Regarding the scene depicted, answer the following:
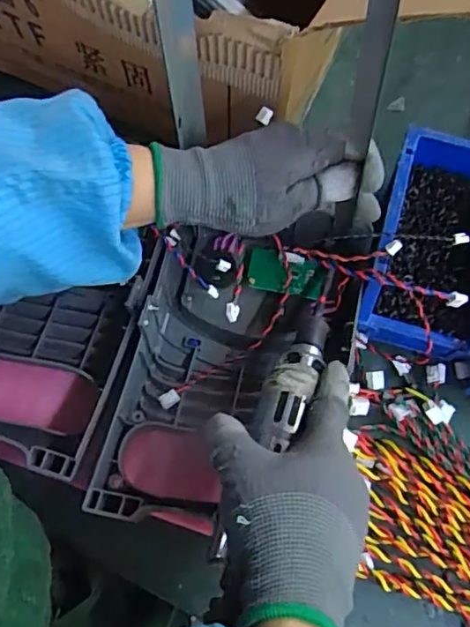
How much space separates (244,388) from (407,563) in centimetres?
17.5

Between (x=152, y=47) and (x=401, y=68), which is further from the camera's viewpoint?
(x=401, y=68)

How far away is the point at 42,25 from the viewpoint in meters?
0.457

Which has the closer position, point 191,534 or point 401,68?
point 191,534

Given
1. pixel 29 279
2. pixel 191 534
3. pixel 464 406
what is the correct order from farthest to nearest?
pixel 464 406 → pixel 191 534 → pixel 29 279

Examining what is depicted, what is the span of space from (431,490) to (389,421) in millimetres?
60

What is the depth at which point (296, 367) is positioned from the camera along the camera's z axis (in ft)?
1.196

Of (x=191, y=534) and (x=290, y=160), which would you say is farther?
(x=191, y=534)

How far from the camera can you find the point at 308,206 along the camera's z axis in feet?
1.212

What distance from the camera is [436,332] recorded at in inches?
17.16

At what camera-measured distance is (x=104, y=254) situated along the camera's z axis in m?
0.355

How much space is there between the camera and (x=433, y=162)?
1.542 feet

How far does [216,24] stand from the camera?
1.259ft

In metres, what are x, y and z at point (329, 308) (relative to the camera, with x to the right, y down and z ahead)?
(0.074, -0.004, 0.443)

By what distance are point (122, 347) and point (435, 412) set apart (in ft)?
0.785

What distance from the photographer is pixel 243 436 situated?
313 millimetres

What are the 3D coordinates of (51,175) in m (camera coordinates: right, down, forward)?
(-0.097, -0.073, 0.306)

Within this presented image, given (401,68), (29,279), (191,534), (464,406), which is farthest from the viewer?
(401,68)

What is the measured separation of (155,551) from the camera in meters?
0.408

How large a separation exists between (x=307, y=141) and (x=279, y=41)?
0.236ft

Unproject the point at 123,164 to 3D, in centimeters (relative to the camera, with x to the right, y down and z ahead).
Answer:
(-6.4, -8.5, 33.1)

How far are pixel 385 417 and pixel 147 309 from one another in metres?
0.206

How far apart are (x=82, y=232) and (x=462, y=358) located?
1.006 feet
